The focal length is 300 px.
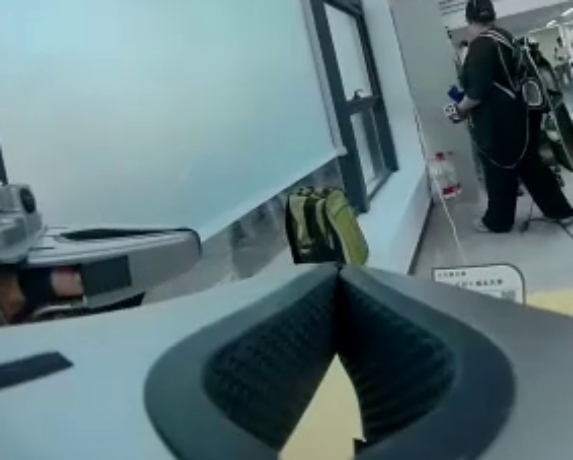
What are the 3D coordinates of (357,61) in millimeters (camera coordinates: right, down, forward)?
(546, -1315, 2126)

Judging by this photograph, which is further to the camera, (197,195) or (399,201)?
(399,201)

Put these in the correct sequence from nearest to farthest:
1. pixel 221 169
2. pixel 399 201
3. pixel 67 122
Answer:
pixel 67 122 < pixel 221 169 < pixel 399 201

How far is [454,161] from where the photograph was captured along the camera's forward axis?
223.0 cm

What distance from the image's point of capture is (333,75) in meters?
1.656

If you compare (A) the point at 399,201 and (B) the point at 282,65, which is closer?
(B) the point at 282,65

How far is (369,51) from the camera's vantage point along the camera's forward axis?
2.209m

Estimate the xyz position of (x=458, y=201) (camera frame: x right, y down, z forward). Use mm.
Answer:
(1425, -165, 2339)

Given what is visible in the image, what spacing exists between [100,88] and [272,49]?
34.57 inches

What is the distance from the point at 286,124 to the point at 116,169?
83.7 cm

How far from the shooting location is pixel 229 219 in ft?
3.647

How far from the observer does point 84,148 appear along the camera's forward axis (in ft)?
2.295

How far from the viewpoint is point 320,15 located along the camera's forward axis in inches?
60.14

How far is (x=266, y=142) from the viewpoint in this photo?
4.163 ft

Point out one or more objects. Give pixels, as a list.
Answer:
- card stand (478, 286)

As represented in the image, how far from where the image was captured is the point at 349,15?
79.21 inches

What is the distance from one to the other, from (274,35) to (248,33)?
211 millimetres

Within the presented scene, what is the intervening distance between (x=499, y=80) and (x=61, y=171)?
1.955 metres
